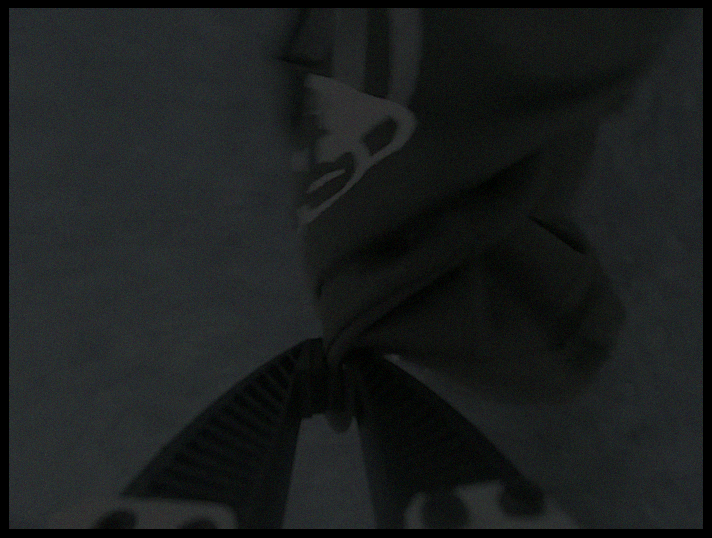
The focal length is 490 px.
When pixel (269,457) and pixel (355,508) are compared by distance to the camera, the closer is pixel (269,457).
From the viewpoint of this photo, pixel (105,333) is 11.1 inches away.
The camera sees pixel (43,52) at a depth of 10.5 inches.
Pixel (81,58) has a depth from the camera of 10.4 inches.
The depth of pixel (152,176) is 10.5 inches.
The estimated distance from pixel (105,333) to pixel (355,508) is 6.8 inches.
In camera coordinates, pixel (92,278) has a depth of 11.0 inches.
